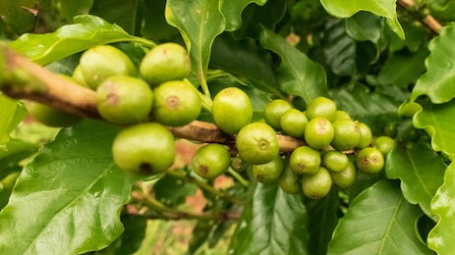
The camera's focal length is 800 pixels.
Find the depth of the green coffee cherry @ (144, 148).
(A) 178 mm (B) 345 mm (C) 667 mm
(A)
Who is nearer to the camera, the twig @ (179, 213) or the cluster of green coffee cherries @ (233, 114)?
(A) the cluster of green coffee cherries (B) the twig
(A)
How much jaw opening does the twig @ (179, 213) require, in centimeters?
0.4 cm
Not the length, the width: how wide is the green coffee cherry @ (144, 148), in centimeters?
1.4 cm
